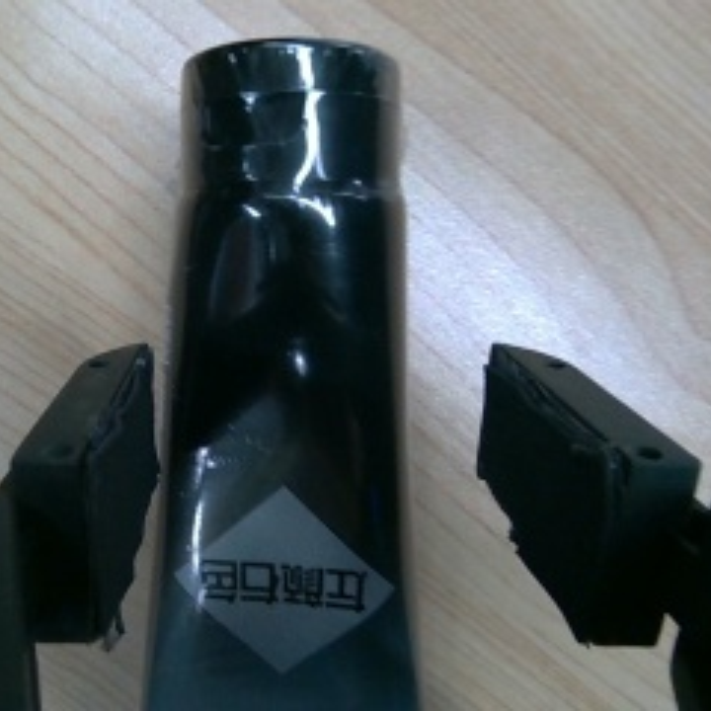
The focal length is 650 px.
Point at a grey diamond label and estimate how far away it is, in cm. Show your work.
Pixel: (279, 579)
Endpoints: (230, 531), (337, 638)
Span in the image = √((337 − 230)² + (638 − 531)²) = 151 px
Actual span ≈ 2.6 cm
Distance = focal length × actual span ÷ span in the image = 650 × 2.6 ÷ 151 = 11.2 cm
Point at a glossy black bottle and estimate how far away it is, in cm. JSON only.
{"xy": [282, 635], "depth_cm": 10.8}
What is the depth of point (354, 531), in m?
0.107
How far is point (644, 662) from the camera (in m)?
0.136
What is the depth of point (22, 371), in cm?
13.6
